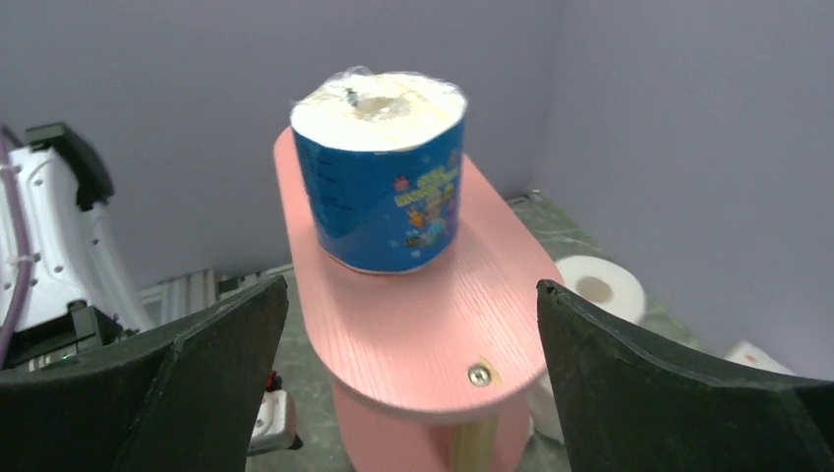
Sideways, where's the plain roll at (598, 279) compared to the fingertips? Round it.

right: 8 inches

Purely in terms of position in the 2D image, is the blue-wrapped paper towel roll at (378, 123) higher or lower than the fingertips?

higher

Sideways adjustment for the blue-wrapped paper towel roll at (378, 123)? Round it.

left: 1 inch

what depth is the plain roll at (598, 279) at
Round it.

19 inches

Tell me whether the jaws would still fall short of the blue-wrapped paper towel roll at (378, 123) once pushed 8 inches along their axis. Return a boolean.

false

